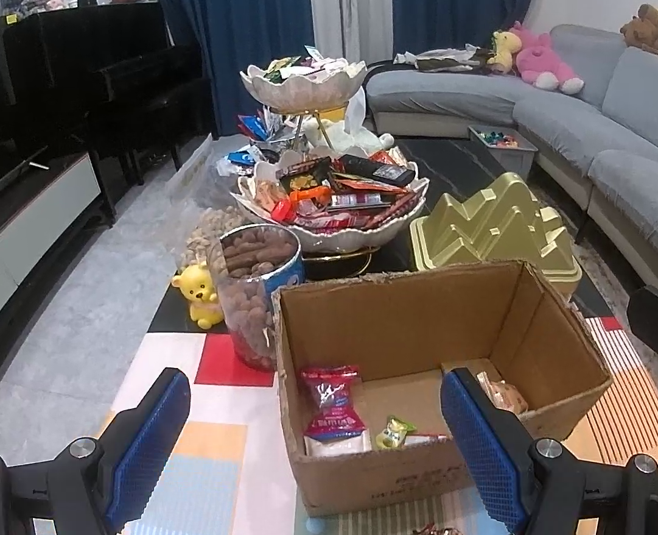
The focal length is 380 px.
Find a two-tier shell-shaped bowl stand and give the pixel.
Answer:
[329, 224]

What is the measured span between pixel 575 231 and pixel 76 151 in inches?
87.11

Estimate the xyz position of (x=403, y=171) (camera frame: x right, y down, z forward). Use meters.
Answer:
(0.109, -0.139, 0.526)

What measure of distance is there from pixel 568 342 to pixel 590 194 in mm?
1194

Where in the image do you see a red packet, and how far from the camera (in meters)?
[333, 401], 0.337 meters

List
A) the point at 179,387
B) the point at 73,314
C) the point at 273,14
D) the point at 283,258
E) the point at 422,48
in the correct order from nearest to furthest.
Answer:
the point at 179,387 < the point at 283,258 < the point at 73,314 < the point at 273,14 < the point at 422,48

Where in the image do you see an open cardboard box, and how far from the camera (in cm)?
(417,322), 34.0 cm

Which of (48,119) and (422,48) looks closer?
(48,119)

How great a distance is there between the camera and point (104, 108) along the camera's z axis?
4.491 feet

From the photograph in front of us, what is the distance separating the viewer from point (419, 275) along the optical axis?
0.31m

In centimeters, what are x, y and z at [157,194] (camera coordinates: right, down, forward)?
(-89.8, -38.7, 180.4)

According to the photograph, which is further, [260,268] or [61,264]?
[61,264]

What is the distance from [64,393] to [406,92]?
1875 millimetres

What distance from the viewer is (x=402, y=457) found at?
19.7 centimetres

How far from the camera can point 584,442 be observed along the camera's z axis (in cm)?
30.4

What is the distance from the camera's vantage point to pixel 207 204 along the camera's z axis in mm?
524

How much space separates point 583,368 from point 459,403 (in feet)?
0.72

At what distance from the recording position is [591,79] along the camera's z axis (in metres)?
1.57

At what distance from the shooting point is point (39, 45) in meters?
1.03

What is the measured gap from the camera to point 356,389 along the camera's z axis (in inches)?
14.72
